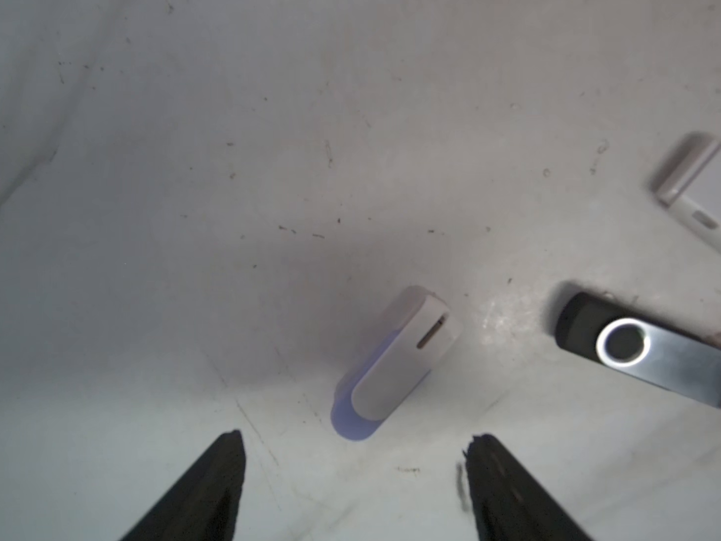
1. Estimate how far the silver drive sits to the left or right of the gripper tips. Report lengths in cm. Format: JSON Use signs: + is right.
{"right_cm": 9.9}
2. How far should the fingers shift up or down, in the wrist frame, to be in line with the silver drive in cm? Format: JSON Count up as positive.
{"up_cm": 1.5}
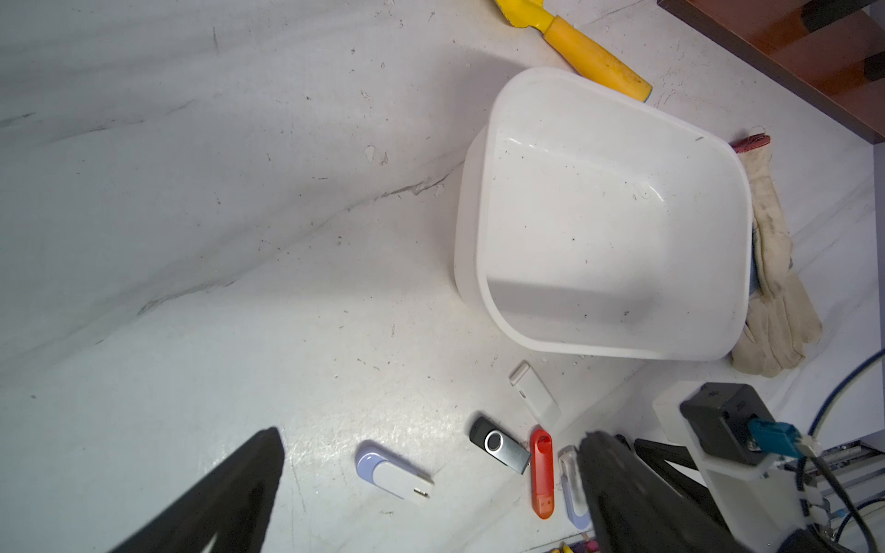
3. Estimate how far the yellow scoop sits to the left or right of the gripper tips. Report lengths in cm. Format: JSON Count right as positive.
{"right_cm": 13.5}
4. How far should the fingers shift up or down, in the wrist frame, to be in line with the yellow scoop in cm? Format: JSON Use signs: + is up.
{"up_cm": 11.8}
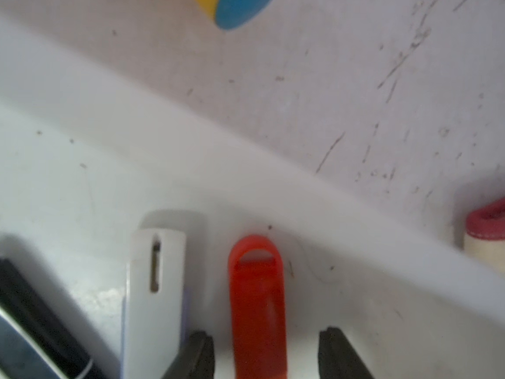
5. Estimate how far the red flash drive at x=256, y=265 sits to the left or right of the gripper tips. Report lengths in cm. Format: JSON Positive means right.
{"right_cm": -0.3}
6. How far should the fingers shift up or down, in the wrist frame, to be in line with the red flash drive in cm? Format: JSON Use signs: + is up.
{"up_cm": 2.4}
